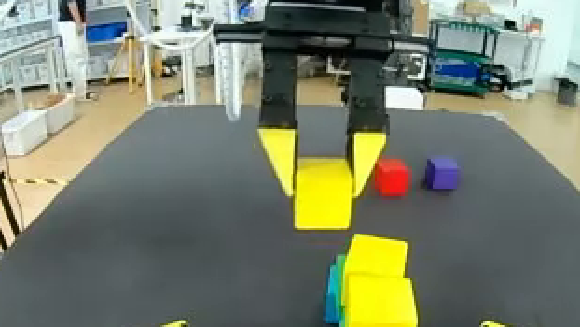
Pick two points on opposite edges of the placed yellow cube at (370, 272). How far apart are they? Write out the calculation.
True span ~ 2.9 cm
Endpoints: (343, 268), (400, 277)
Span in the image = sqrt((400 - 343)**2 + (277 - 268)**2) = 58 px
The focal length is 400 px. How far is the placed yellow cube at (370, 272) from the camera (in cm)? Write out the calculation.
Depth = focal length * true span / span in the image = 400 * 2.9 / 58 = 20.0 cm
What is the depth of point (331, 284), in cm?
26.8
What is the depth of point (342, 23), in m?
0.224
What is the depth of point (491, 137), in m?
0.639
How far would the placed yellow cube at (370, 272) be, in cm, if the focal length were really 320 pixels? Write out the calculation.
Depth = focal length * true span / span in the image = 320 * 2.9 / 58 = 16.0 cm
